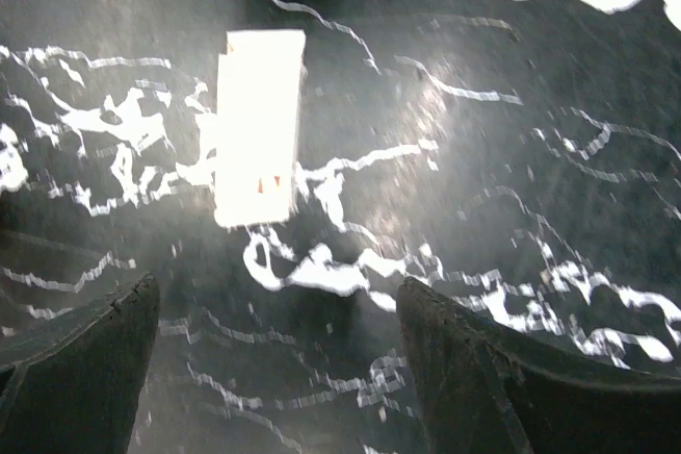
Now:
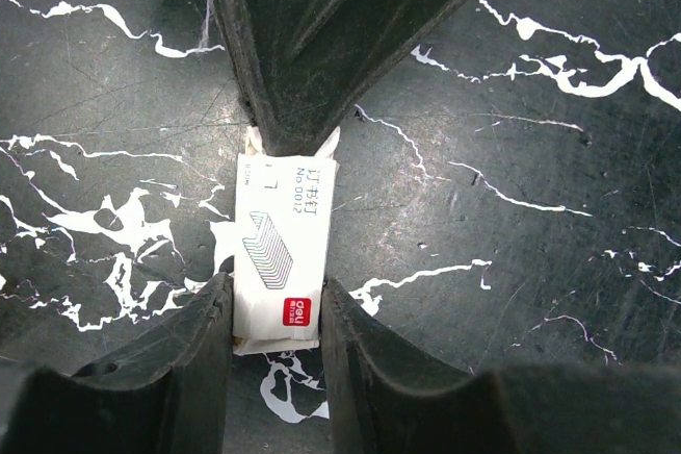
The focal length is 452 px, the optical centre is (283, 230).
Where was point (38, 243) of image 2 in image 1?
[54, 141]
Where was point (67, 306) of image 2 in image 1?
[78, 191]
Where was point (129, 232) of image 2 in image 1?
[128, 127]
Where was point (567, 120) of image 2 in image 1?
[496, 19]
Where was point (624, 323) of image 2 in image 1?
[553, 192]
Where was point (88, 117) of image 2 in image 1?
[90, 29]
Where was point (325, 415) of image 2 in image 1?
[300, 279]
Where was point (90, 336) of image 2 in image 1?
[100, 219]
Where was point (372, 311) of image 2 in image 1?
[336, 187]
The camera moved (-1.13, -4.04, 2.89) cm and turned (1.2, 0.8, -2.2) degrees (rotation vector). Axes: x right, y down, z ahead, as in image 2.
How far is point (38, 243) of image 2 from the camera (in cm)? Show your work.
In image 1: (54, 141)
Lens distortion: small
With the camera's turn undone = (54, 141) rotated by (-1.2, -0.8, 2.2) degrees = (50, 141)
Parallax in y = 141 - 243 = -102 px
Pixels from centre = 141 - 230 = -89 px
Depth = (focal length * move down - pixels from centre * move ahead) / parallax = (452 * (-4.04) - (-89) * 2.89) / (-102) = (-1826.08 - (-257.21)) / (-102) = -1568.87 / (-102) = 15.4 cm
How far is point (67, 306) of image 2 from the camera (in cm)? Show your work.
In image 1: (78, 191)
Lens distortion: small
With the camera's turn undone = (78, 191) rotated by (-1.2, -0.8, 2.2) degrees = (72, 192)
Parallax in y = 192 - 306 = -114 px
Pixels from centre = 192 - 230 = -38 px
Depth = (focal length * move down - pixels from centre * move ahead) / parallax = (452 * (-4.04) - (-38) * 2.89) / (-114) = (-1826.08 - (-109.82)) / (-114) = -1716.26 / (-114) = 15.1 cm
